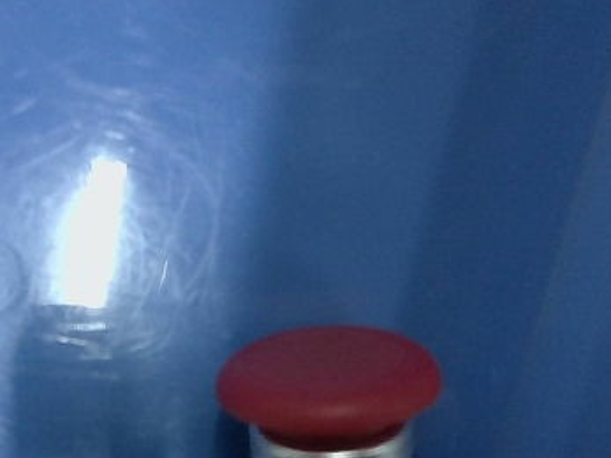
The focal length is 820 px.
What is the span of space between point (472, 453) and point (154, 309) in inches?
2.79

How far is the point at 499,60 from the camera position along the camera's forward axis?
0.158 metres

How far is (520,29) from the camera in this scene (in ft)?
0.515

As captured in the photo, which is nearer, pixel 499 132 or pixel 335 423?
pixel 335 423

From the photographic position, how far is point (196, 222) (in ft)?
0.513

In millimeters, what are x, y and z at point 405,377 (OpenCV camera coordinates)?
(17, 25, 137)

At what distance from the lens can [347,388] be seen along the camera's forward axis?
5.24 inches

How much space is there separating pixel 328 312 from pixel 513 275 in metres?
0.036

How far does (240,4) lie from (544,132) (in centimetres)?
6.1

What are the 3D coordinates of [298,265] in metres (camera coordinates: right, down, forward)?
(-0.001, 0.007, 0.159)

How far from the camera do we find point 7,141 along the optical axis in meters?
0.150

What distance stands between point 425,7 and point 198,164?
5.0cm

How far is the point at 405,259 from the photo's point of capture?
16.1cm

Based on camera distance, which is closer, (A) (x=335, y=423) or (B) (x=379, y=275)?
(A) (x=335, y=423)

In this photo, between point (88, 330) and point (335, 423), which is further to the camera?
point (88, 330)

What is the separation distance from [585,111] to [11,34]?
4.19 inches

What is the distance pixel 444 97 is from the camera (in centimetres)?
15.8

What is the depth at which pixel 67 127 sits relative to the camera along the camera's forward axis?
0.151 meters

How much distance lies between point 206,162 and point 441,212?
0.150 ft

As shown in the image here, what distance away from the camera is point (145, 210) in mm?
155

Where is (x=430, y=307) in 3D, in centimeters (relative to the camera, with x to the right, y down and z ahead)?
(2.4, 1.5, 16.2)
